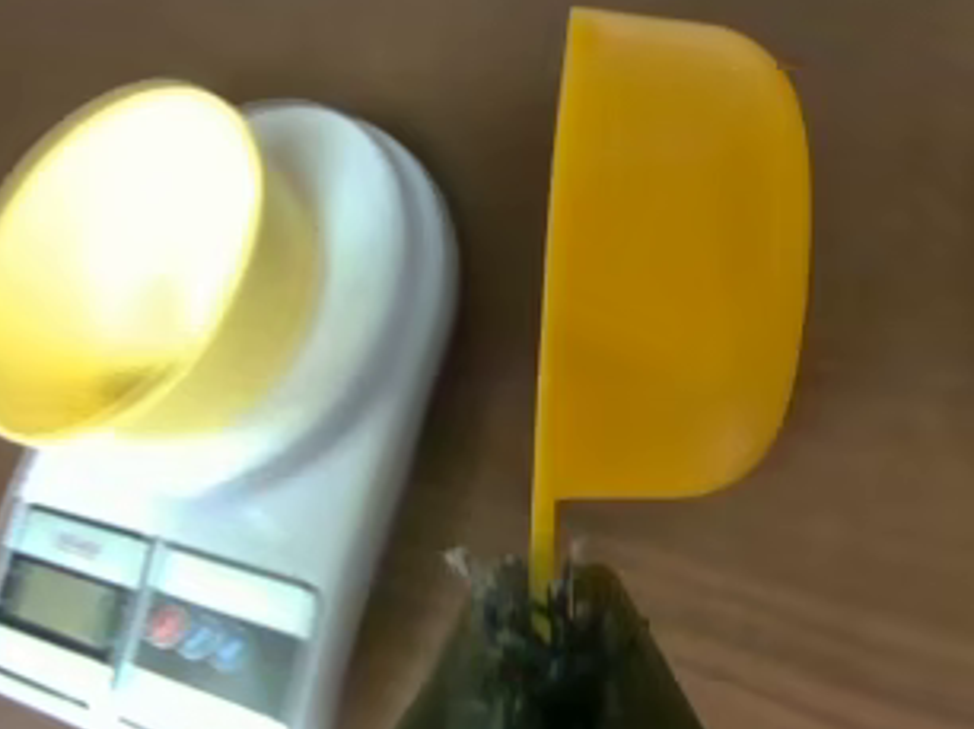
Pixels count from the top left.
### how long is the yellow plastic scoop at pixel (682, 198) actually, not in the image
54 mm.

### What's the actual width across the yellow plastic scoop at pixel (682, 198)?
29 mm.

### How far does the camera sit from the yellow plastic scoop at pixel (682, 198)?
112 mm.

